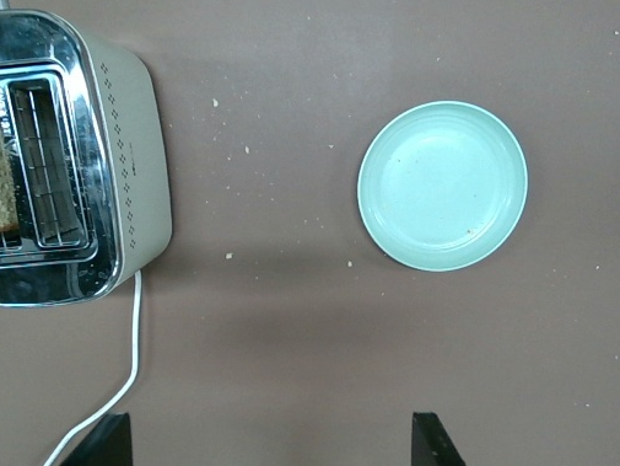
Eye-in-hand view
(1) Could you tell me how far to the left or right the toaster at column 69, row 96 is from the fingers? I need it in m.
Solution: left by 0.180m
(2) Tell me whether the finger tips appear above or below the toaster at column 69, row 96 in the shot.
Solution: below
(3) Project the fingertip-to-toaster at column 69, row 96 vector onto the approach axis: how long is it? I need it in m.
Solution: approx. 0.233m
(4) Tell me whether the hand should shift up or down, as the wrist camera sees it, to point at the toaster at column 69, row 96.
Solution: up
